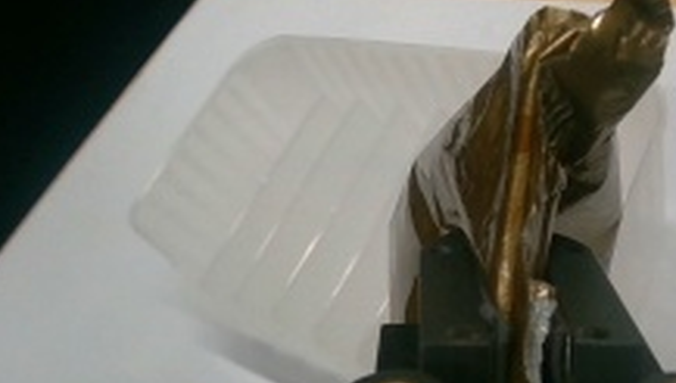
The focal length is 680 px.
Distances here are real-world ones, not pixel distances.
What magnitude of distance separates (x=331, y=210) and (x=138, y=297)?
0.181 meters

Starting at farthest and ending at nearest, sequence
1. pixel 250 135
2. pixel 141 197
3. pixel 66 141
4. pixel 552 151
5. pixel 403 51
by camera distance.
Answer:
pixel 66 141, pixel 250 135, pixel 141 197, pixel 403 51, pixel 552 151

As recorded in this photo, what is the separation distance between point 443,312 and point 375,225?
0.238m

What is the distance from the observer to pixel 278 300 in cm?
31.9

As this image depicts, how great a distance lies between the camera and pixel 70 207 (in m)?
0.551

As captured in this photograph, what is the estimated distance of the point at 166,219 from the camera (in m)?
0.358

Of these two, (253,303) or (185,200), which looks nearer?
(253,303)

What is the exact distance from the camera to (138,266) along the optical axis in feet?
1.549

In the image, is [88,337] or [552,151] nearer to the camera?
[552,151]

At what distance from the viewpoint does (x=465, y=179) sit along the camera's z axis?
0.105 metres

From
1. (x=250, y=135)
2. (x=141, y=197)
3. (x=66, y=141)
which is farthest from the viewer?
(x=66, y=141)

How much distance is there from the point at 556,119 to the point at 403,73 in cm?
24.3

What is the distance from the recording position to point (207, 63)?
0.573 meters

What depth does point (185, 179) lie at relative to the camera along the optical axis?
0.364 metres

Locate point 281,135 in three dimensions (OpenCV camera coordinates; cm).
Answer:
(-2.9, -3.0, 39.0)

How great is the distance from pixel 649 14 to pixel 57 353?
0.456 metres

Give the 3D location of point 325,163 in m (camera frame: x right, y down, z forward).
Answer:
(-0.005, -0.014, 0.354)

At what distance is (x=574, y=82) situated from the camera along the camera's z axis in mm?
90

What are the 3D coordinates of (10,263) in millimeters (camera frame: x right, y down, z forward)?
(-242, 56, 546)

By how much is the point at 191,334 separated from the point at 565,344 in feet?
1.187

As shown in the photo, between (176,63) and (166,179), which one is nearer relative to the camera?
(166,179)

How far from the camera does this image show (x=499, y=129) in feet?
0.312

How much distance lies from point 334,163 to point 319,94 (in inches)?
1.95
